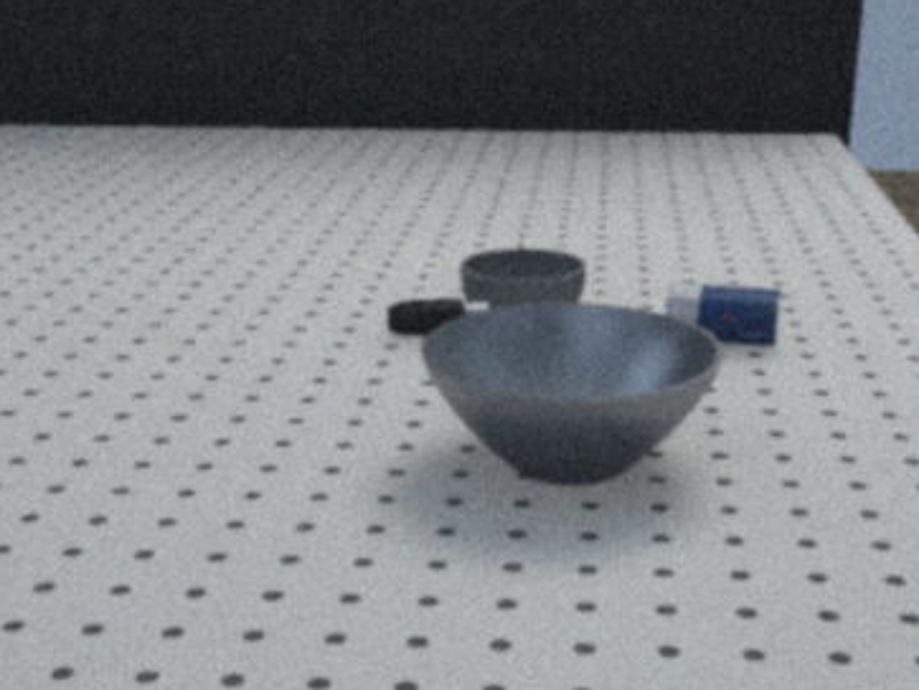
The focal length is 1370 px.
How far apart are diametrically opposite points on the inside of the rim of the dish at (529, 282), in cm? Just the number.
5.9

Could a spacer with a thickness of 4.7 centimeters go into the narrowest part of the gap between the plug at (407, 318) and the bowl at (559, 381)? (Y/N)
Y

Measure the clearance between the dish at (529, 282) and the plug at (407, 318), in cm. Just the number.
1.0

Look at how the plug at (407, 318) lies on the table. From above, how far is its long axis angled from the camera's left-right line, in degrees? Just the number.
8

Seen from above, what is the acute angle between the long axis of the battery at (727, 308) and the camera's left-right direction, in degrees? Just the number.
17

